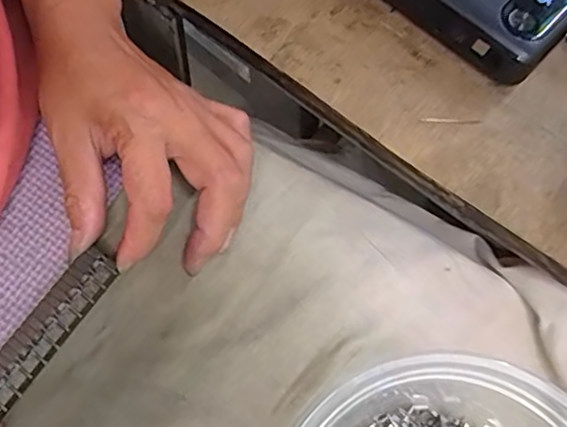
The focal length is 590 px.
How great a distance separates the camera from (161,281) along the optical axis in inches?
11.04

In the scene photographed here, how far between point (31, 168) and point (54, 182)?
15 mm

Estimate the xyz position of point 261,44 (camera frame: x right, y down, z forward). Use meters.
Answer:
(-0.011, -0.085, 0.293)

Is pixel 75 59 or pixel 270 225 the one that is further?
pixel 270 225

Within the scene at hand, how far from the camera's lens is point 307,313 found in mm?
277

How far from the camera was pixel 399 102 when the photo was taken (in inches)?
11.32

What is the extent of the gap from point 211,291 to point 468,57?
0.167 metres

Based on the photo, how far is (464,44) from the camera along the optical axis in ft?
0.945

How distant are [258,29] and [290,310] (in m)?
0.140

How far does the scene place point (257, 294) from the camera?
0.915ft

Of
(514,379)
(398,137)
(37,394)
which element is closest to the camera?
(514,379)

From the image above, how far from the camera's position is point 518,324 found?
0.290 meters

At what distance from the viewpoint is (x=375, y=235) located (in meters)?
0.298

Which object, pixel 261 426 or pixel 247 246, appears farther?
pixel 247 246

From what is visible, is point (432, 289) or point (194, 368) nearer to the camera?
point (194, 368)

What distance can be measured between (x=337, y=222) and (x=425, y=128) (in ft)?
0.203

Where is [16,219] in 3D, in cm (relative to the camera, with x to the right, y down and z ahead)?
(-13.2, 0.3, 28.3)

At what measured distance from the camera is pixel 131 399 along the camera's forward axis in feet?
0.847

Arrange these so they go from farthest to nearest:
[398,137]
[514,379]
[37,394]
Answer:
[398,137] → [37,394] → [514,379]

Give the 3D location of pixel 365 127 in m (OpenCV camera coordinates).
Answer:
(0.038, -0.041, 0.281)

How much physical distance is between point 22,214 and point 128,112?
0.284ft

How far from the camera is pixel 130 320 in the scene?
270 millimetres

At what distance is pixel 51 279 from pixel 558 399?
21.6cm
